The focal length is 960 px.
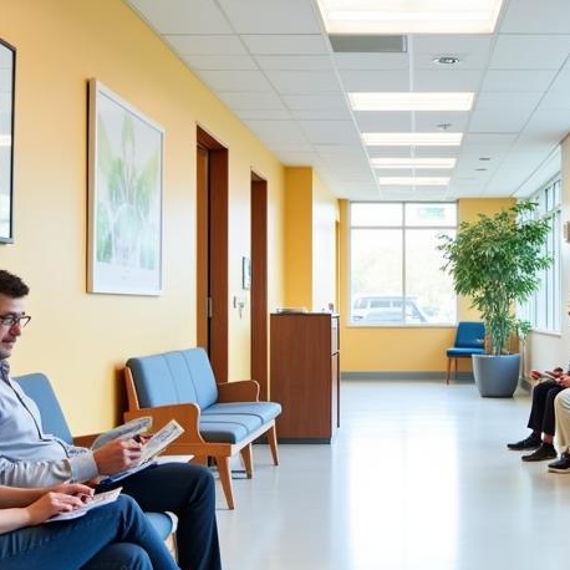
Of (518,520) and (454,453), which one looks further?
(454,453)

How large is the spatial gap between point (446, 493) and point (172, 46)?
333 centimetres

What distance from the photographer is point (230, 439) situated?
5.45 m

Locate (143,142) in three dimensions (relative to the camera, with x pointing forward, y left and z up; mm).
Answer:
(5805, 803, 825)

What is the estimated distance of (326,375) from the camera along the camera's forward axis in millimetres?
8038

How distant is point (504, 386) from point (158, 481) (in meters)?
9.56

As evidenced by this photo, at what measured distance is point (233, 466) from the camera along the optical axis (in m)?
7.03

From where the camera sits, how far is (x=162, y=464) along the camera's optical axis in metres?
3.19

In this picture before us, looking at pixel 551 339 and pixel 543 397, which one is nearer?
pixel 543 397

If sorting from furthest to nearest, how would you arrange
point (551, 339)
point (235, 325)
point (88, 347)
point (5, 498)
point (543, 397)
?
point (551, 339), point (235, 325), point (543, 397), point (88, 347), point (5, 498)

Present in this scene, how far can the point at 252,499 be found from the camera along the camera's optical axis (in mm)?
5677

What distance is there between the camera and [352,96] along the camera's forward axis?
7.93m

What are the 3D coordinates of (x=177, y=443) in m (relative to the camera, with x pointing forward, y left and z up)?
(5.42, 0.58, -0.88)

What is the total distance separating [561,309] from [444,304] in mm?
4697

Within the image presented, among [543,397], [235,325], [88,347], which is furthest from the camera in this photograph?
[235,325]

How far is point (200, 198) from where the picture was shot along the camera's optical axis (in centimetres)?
830

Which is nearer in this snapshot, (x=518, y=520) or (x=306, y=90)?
(x=518, y=520)

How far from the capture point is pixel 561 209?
9971 mm

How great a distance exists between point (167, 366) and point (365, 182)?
7.41 meters

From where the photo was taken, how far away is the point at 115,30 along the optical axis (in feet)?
17.6

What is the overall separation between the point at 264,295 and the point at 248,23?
4.53 metres

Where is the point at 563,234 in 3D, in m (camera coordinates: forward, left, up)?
(9.66, -2.87, 0.52)

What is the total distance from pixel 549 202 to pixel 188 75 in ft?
23.1
